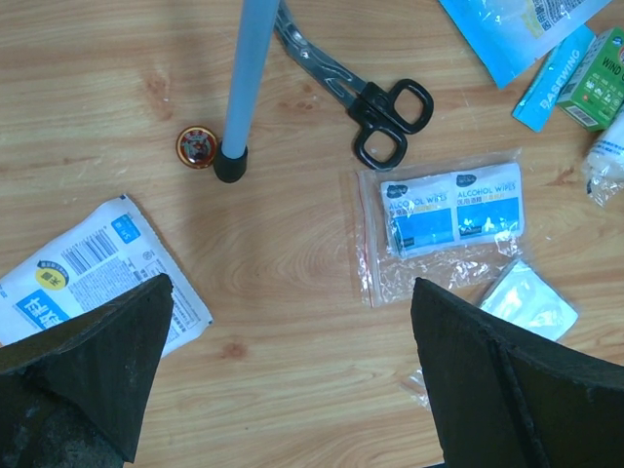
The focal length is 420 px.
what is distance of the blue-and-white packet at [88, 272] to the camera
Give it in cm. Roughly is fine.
Approx. 24 cm.
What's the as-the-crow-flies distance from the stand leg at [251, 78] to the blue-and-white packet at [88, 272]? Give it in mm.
Approx. 151 mm.
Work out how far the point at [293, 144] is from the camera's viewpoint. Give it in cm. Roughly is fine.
Approx. 27 cm.
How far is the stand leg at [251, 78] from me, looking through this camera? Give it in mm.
Approx. 184 mm.
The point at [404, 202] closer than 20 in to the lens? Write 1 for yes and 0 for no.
1
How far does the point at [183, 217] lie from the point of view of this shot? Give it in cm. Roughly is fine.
Approx. 26 cm.
